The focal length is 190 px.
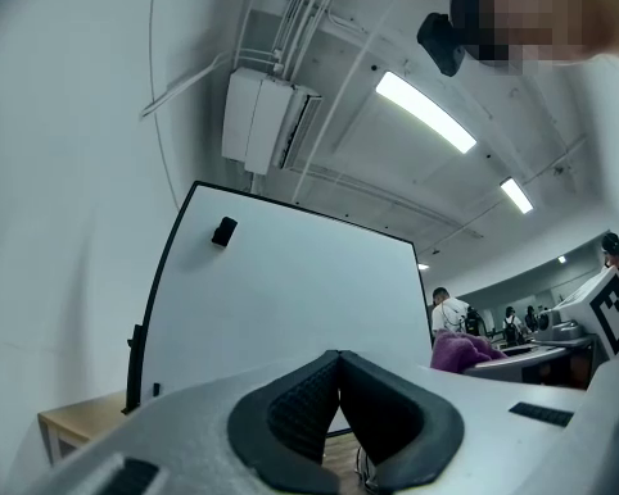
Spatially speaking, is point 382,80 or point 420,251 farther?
point 420,251

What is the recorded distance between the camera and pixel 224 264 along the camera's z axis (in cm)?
63.6

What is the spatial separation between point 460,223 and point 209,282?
461.6cm

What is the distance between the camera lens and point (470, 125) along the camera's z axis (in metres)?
1.613

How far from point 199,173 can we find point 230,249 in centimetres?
173.5

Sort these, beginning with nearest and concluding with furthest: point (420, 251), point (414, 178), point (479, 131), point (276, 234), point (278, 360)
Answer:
point (278, 360) < point (276, 234) < point (479, 131) < point (414, 178) < point (420, 251)

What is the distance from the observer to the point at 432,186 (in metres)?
2.757

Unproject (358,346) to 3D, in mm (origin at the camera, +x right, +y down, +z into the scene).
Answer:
(178, 375, 656)

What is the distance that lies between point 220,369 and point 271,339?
178mm

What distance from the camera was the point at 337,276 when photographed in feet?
2.536

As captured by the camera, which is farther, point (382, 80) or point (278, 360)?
point (382, 80)

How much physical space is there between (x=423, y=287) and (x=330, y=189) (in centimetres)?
252.4

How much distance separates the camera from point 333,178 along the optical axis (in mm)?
2702

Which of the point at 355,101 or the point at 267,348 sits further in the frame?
the point at 355,101

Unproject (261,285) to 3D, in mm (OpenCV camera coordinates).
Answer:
(-165, 128, 650)

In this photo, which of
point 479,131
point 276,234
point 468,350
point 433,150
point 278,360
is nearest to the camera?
point 468,350

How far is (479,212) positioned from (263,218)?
4.334 m

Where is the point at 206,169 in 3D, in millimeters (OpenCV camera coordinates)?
(-1224, -905, 2105)

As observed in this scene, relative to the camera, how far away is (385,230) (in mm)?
4005

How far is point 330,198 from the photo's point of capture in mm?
3316

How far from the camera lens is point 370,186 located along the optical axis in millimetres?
2871

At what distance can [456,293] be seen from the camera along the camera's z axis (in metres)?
4.195

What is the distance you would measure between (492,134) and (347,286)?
283.9cm
